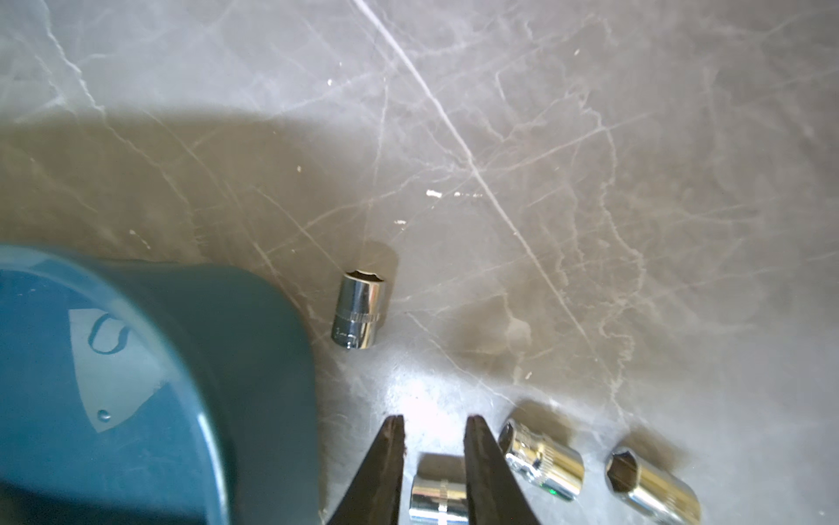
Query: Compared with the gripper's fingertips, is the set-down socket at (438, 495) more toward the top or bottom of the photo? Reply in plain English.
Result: The set-down socket at (438, 495) is closer to the bottom edge than the gripper's fingertips.
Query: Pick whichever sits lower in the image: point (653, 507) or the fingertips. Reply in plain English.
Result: In the image, point (653, 507) appears lower than the fingertips.
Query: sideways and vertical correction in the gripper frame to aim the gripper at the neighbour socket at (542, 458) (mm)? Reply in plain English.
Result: In the gripper frame, pointing the fingers straight at the neighbour socket at (542, 458) calls for a shift of 44 mm right and 23 mm down.
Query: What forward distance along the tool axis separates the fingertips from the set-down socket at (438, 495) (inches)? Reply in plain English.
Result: Counting only the direction the gripper points, the set-down socket at (438, 495) is ahead of the jaw tips by 0.3 in.
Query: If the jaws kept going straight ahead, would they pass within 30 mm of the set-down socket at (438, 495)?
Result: No.
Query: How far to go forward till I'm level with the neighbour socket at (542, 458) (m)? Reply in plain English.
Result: The along-axis distance from the fingertips to the neighbour socket at (542, 458) works out to 0.006 m.
